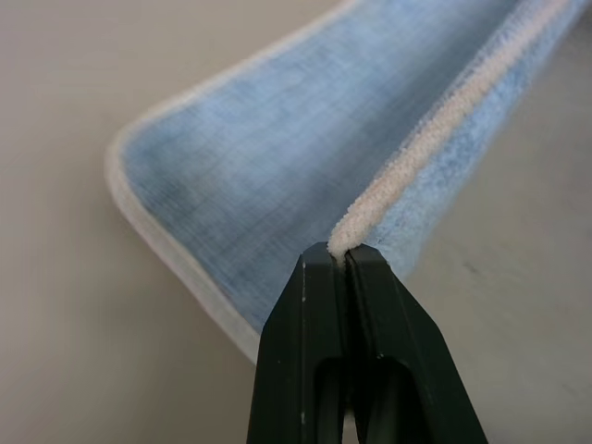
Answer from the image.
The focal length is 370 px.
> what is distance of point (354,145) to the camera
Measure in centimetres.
Close to 19.2 centimetres.
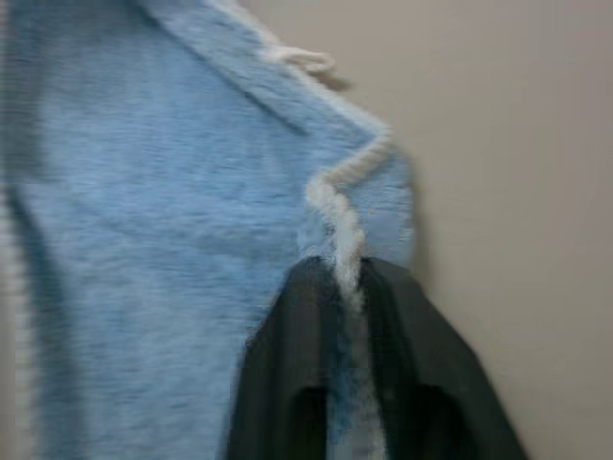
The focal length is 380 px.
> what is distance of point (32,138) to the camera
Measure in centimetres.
Close to 13.5 centimetres.
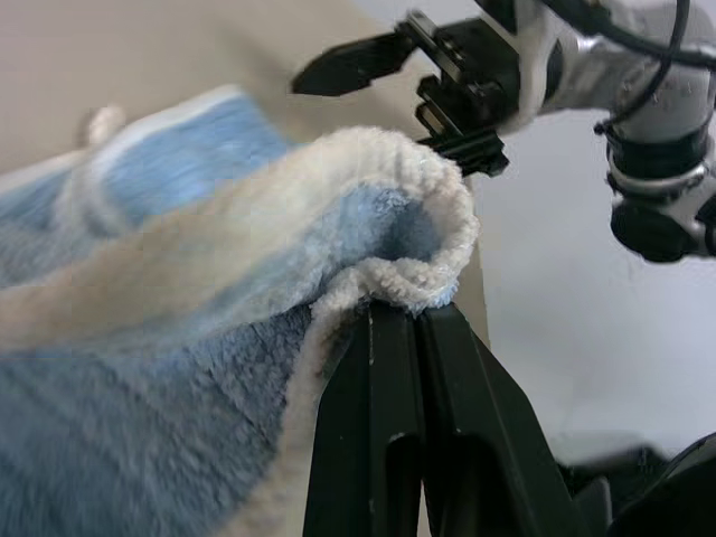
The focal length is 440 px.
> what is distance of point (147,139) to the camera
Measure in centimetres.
Close to 19.1 centimetres.
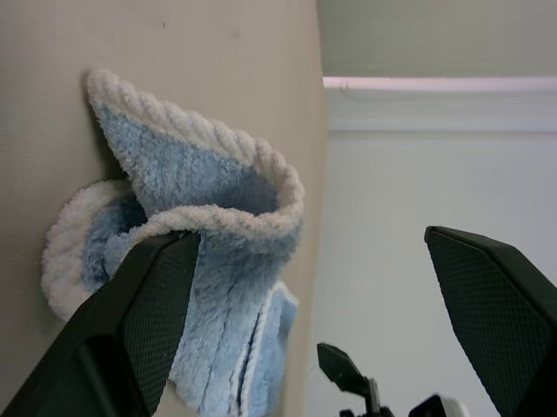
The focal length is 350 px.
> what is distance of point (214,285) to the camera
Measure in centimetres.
Close to 12.0 centimetres.
